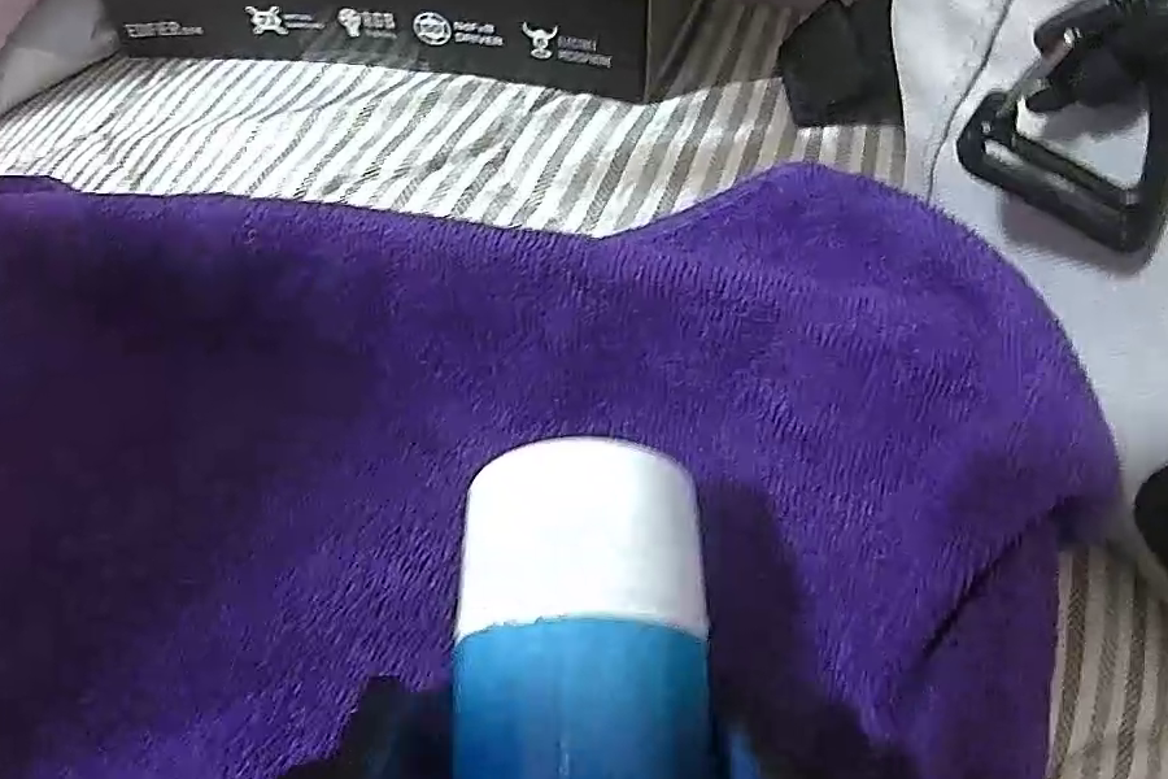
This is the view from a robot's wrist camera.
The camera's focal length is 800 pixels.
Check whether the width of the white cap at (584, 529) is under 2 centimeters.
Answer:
no
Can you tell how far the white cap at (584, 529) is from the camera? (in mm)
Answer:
about 105 millimeters
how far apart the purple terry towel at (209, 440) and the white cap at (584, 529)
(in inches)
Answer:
about 3.6 inches
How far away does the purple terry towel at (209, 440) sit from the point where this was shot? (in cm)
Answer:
about 15.4 centimeters
